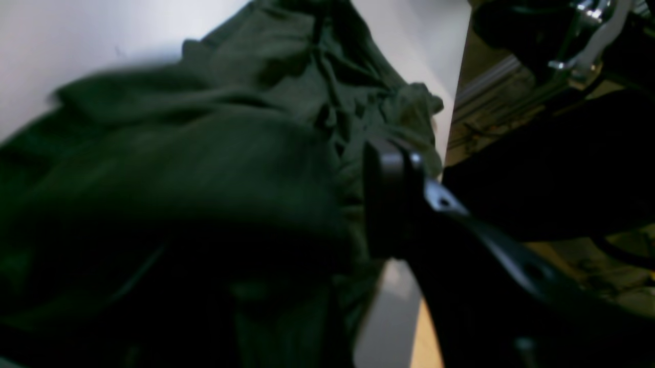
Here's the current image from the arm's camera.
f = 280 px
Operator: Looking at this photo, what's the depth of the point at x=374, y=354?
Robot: Approx. 17.5 cm.
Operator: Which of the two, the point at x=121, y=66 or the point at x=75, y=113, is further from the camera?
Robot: The point at x=121, y=66.
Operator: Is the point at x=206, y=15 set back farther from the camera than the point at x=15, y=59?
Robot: Yes.
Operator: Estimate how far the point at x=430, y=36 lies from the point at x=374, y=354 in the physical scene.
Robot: Approx. 48.5 cm.
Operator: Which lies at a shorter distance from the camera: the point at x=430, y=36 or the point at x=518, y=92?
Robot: The point at x=430, y=36.
